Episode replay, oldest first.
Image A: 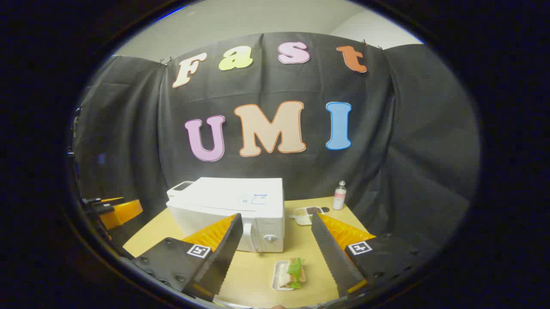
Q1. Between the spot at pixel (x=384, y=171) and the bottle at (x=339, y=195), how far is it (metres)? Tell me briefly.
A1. Roughly 0.435 m in a straight line.

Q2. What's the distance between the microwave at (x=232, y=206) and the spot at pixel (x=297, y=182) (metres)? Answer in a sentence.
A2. It's about 0.472 m.

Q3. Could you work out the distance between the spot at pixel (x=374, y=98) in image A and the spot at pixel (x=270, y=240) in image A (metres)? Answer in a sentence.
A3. My estimate is 1.000 m.

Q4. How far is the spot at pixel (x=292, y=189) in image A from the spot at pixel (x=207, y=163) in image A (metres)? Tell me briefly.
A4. approx 0.540 m

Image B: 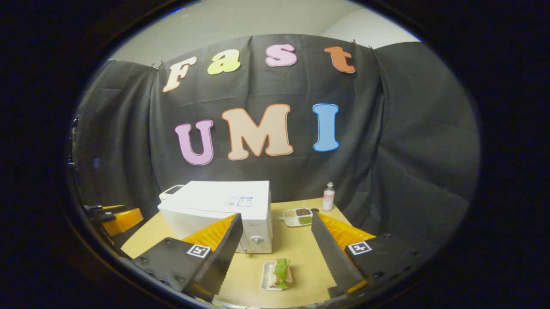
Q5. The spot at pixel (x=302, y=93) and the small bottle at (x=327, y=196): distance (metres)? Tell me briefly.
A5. Roughly 0.642 m in a straight line.

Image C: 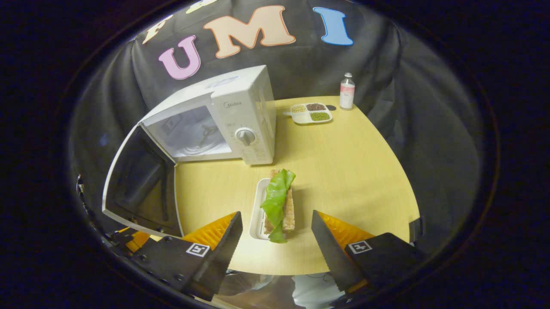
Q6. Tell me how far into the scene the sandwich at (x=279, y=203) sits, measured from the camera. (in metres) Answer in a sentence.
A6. It's roughly 0.157 m from the lens.

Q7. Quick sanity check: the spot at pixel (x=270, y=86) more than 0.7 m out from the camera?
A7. No.

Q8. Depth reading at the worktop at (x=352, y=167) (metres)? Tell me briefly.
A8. Roughly 0.326 m.

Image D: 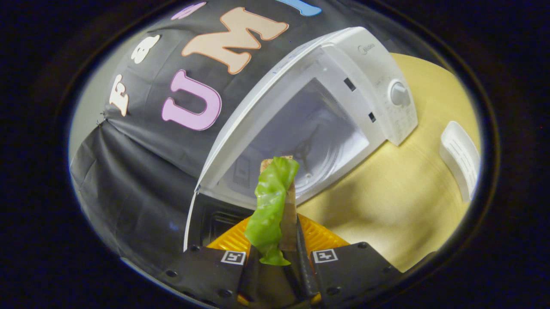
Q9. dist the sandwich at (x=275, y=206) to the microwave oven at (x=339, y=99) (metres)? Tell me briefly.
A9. Approximately 0.178 m.

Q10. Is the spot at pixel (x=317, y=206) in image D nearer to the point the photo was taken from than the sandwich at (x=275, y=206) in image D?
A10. No.

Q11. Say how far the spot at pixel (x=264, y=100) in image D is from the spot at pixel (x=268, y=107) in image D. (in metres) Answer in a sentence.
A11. That's roughly 0.012 m.

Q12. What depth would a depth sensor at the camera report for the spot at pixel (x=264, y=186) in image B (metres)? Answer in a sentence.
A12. The depth is 0.571 m.

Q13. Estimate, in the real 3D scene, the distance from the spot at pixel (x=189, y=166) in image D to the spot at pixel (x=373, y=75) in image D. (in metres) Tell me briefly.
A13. Approximately 0.890 m.

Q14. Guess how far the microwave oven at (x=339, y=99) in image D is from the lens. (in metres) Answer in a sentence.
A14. Its depth is about 0.165 m.

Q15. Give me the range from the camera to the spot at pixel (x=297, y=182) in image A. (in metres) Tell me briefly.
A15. Maybe 0.791 m.

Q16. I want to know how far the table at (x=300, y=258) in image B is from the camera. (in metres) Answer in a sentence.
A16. I'd say 0.385 m.

